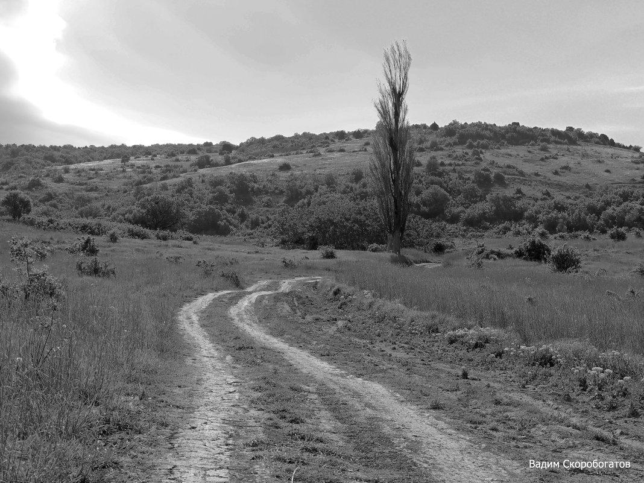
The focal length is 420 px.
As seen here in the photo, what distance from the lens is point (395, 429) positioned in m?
4.82

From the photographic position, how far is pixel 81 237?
30.6 meters

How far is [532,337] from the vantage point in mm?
8703

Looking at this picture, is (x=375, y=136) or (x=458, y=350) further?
(x=375, y=136)

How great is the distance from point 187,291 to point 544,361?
47.0ft

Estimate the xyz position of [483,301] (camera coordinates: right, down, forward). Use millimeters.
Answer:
(4327, 1617, 11391)

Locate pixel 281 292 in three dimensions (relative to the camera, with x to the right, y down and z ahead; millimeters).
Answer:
(-1880, 2403, 19906)

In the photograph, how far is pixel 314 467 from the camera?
3719 mm

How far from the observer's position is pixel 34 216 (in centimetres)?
4925

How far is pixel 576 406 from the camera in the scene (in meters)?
5.72

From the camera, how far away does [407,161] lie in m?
35.5

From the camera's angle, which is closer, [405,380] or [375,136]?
[405,380]

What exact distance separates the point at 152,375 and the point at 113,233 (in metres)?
37.3

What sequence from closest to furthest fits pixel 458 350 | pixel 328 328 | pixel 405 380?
pixel 405 380 < pixel 458 350 < pixel 328 328

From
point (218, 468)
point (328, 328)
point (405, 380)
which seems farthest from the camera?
point (328, 328)

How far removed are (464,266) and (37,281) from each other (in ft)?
83.8

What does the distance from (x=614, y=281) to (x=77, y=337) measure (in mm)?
17764

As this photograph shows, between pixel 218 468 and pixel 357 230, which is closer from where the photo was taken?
pixel 218 468

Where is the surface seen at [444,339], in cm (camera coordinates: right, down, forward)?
(289, 230, 1002)

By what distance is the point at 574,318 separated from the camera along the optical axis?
8891mm

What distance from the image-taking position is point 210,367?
25.0ft

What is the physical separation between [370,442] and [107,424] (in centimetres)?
266

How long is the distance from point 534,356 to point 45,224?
48731 millimetres
